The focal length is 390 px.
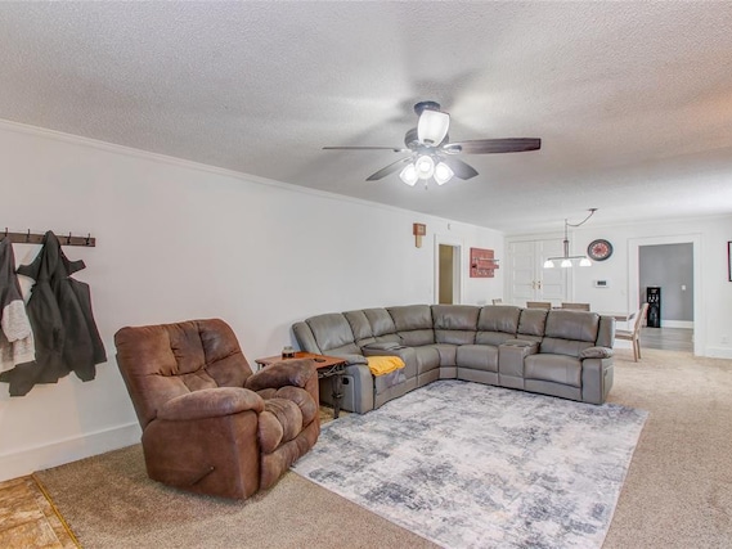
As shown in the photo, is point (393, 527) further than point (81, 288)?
No

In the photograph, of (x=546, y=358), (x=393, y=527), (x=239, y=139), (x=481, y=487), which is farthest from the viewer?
(x=546, y=358)

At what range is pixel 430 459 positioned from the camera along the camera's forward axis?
9.44ft

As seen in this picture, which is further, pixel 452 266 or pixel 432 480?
pixel 452 266

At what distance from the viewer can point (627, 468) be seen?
108 inches

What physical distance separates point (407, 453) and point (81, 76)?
10.3ft

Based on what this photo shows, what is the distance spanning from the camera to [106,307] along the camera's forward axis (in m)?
3.12

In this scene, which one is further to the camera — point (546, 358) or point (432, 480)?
point (546, 358)

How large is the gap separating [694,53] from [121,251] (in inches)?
153

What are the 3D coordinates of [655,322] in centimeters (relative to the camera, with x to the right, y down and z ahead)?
(753, 124, 1015)

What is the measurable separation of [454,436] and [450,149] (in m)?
2.32

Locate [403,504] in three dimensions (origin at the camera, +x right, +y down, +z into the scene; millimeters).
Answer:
(222, 1360, 2318)

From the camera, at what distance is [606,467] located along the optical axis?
2.75 meters

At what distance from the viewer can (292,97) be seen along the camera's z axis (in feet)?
7.62

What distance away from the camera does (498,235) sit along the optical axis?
8.86 metres

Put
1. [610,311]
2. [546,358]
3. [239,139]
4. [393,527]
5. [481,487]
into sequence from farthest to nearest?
[610,311] > [546,358] > [239,139] > [481,487] > [393,527]

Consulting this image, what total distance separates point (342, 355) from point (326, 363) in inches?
20.7

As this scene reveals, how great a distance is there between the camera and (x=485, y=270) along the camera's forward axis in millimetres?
8337

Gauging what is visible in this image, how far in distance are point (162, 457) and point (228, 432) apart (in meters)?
0.56

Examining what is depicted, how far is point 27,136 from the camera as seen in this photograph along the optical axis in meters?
2.80

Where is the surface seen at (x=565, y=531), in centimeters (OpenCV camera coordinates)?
(106, 136, 207)

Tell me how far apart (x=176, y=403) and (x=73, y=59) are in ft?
6.28

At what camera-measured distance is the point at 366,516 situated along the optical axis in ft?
7.26
